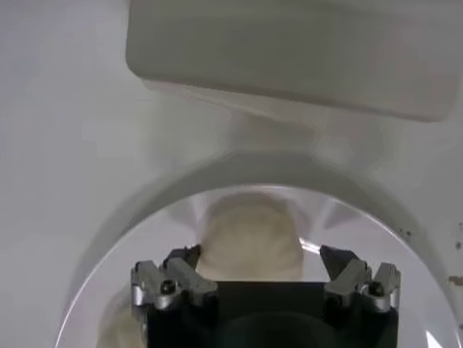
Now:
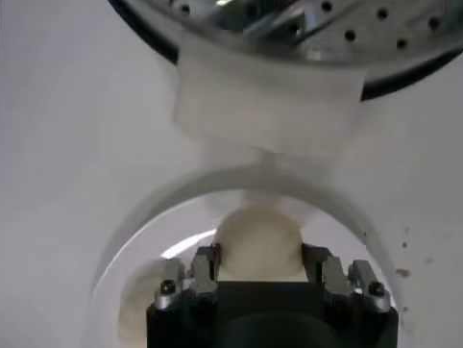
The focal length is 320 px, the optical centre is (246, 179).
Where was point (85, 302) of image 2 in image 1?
[54, 335]
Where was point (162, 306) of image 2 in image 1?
on the gripper
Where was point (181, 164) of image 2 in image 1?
[170, 154]
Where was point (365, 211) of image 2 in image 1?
[407, 205]
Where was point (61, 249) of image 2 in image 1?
[21, 268]
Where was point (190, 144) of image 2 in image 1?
[182, 128]
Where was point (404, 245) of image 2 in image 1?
[458, 246]
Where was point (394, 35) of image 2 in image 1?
out of view
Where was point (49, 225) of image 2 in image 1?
[3, 238]
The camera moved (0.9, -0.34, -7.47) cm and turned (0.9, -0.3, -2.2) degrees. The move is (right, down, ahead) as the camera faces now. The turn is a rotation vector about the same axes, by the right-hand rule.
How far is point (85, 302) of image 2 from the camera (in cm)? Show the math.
In image 1: (54, 335)
Lens distortion: small
With the camera's turn undone = (54, 335) rotated by (-0.9, 0.3, 2.2) degrees = (49, 333)
Disparity in x = 49 - 85 = -36 px
Pixels from centre = 49 - 246 = -197 px
Depth = (focal length * move right - pixels from centre * move ahead) / disparity = (320 * 0.9 - (-197) * (-7.47)) / (-36) = (288 - 1471.59) / (-36) = -1183.59 / (-36) = 32.9 cm
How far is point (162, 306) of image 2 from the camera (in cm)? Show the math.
In image 1: it moves with the camera, so can't triangulate
Estimated depth ≈ 13.9 cm
